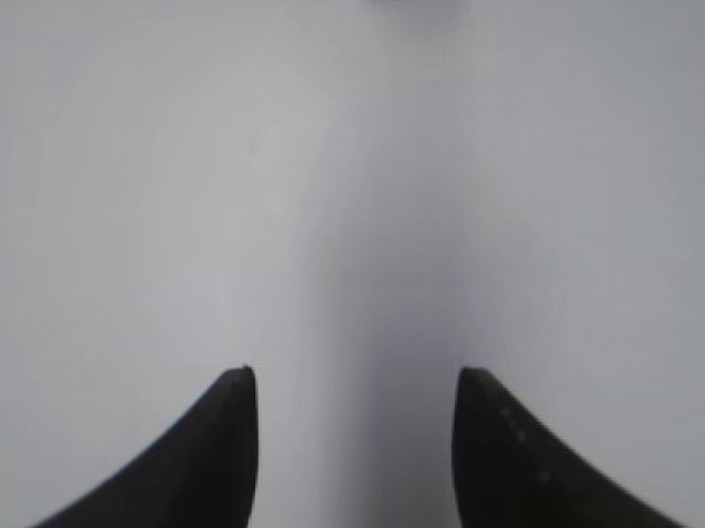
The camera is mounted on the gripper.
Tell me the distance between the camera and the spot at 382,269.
32.5 cm.

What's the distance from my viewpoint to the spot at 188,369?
32.2 cm.

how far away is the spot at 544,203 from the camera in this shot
32.8 cm.

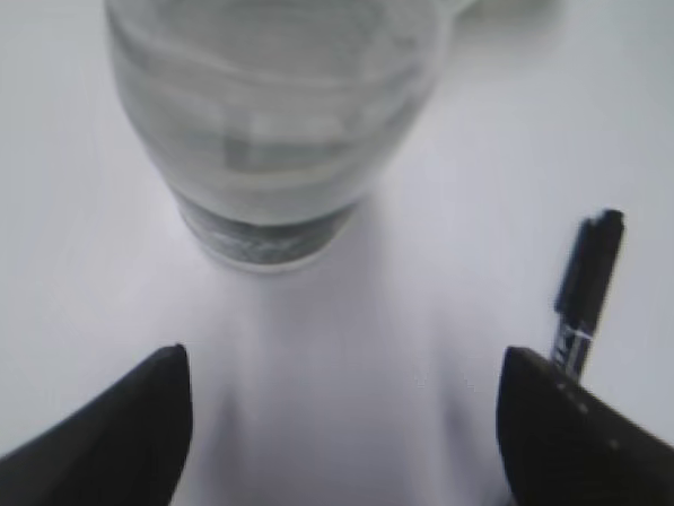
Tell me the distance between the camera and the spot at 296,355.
18.4 cm.

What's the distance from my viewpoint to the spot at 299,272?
18.9 cm.

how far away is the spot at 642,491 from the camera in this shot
7.0 cm.

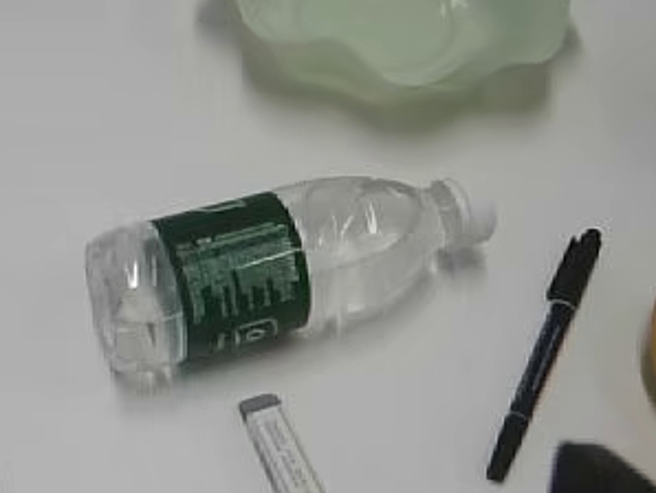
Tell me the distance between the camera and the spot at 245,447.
42.1 cm.

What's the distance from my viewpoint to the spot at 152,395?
43.2 cm.

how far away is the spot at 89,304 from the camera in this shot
45.8 cm.

